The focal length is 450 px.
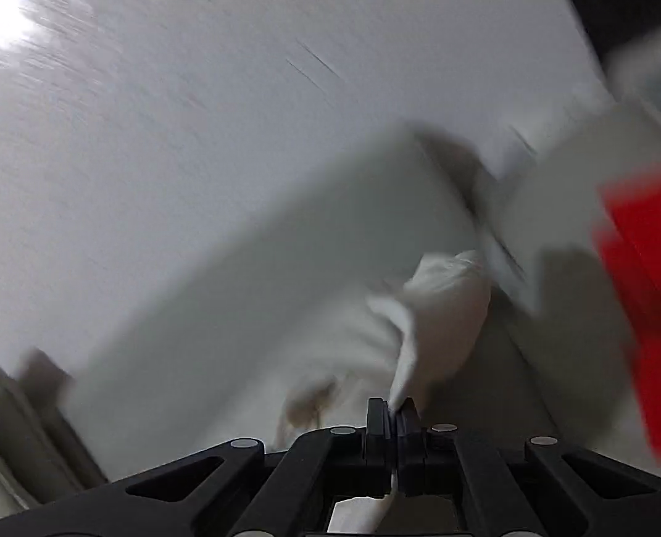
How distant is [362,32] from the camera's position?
0.666 m

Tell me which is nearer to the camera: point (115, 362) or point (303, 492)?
point (303, 492)

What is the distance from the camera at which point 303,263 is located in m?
0.728

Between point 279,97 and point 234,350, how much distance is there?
16.93 inches

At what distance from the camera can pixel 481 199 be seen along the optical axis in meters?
0.699

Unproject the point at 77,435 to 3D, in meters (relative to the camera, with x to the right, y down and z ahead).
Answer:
(-0.603, 0.373, 0.917)

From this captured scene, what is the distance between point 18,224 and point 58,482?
54.7 cm

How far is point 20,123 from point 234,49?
444mm

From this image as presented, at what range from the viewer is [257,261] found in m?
0.749

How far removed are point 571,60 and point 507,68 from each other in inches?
4.92

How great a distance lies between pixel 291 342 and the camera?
0.753 meters

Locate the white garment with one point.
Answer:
[434, 310]

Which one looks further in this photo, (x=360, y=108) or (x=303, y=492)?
(x=360, y=108)

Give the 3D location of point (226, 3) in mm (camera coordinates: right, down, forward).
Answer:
(-173, -414, 630)

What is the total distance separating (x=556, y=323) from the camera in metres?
0.491

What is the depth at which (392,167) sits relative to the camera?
26.59 inches

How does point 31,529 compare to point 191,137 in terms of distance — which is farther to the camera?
point 191,137

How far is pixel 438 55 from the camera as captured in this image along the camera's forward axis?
2.236 ft
